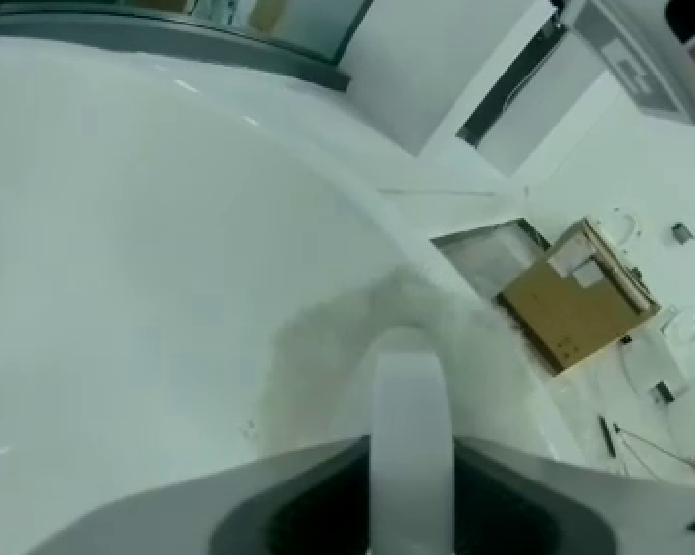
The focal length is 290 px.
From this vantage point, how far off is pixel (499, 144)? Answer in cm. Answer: Approximately 113.4 centimetres.
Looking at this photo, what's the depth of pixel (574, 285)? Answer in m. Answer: Approximately 0.918 metres.
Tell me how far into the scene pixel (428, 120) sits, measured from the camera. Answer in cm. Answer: Approximately 58.2 centimetres.
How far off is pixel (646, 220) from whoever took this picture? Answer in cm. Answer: Approximately 156.0 centimetres.
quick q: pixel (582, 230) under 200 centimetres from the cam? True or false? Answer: True.
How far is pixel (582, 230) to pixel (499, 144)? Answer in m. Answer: Approximately 0.540 metres.
